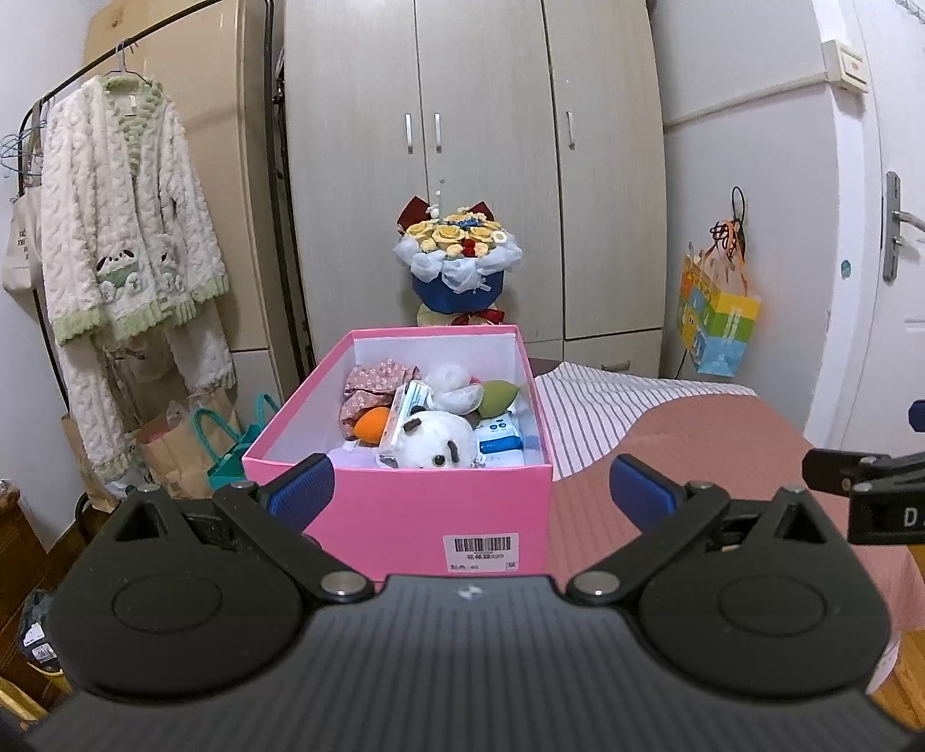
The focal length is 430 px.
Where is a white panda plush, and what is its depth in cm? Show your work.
Pixel: (435, 439)
Edge pixels: (396, 440), (476, 440)
Size in the image = 476 - 396 = 80 px
True size ≈ 7.3 cm
Depth = focal length × true size / size in the image = 430 × 7.3 / 80 = 39.2 cm
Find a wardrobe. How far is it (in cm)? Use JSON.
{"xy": [528, 108], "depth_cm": 99.6}
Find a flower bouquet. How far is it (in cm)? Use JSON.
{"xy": [457, 257], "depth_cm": 84.2}
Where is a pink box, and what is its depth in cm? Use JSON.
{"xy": [383, 523], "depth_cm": 26.2}
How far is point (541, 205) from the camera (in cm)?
109.4
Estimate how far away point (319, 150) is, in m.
0.965
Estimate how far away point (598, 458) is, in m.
0.432
